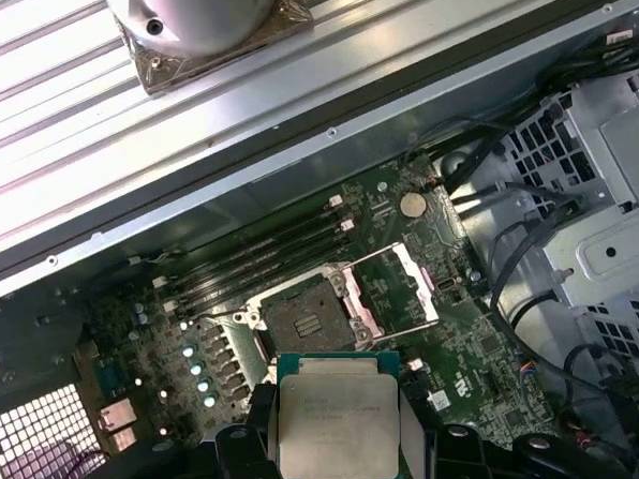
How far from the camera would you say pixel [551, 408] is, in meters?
I'd say 0.327 meters.
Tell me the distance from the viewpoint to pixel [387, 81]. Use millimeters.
Around 191 millimeters.
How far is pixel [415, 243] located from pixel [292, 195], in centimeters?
Straight line: 10.4 centimeters.
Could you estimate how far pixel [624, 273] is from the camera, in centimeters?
Maybe 25.2 centimeters.
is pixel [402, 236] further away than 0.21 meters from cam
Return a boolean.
True
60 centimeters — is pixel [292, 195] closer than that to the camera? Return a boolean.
True
